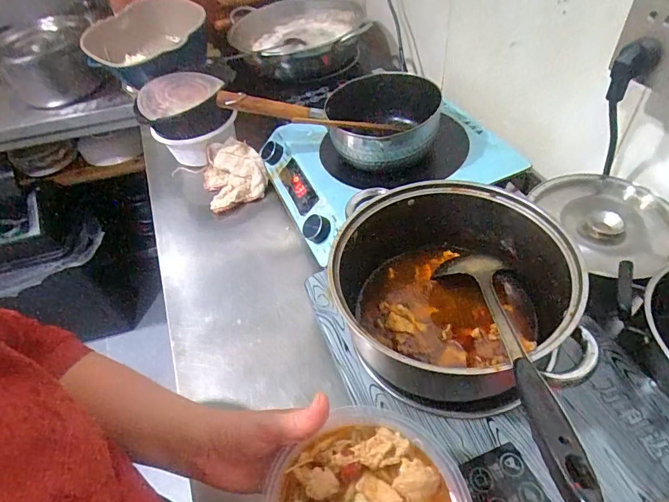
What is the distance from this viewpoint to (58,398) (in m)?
1.38

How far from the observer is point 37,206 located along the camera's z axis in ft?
4.33

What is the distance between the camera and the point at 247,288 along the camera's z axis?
3.076 feet

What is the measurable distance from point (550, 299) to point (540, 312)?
0.02 meters

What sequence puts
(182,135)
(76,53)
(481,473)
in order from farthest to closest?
(76,53), (182,135), (481,473)

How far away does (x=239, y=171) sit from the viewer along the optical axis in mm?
814

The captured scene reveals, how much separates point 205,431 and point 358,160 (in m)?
0.48

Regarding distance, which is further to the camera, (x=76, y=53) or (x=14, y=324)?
(x=14, y=324)

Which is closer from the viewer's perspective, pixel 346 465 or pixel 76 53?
pixel 346 465

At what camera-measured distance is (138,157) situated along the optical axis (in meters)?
1.32

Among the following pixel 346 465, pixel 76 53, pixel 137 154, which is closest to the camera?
pixel 346 465

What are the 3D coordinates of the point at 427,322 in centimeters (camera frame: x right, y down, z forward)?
(10.7, 8.2, 48.2)

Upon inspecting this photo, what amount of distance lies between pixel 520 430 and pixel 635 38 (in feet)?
1.35

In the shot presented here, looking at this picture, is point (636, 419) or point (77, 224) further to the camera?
point (77, 224)

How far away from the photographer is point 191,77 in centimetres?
80.5

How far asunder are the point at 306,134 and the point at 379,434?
1.873ft

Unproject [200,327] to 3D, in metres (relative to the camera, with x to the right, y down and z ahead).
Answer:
(-0.194, 0.110, 0.607)

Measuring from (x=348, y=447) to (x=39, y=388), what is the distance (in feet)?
4.81

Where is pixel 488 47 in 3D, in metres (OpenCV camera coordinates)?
(0.261, -0.346, 0.714)

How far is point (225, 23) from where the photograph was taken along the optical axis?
1.12 metres

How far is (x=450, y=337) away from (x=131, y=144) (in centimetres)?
119.4

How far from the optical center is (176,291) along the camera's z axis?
1.01 m

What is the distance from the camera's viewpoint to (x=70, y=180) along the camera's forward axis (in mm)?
1404
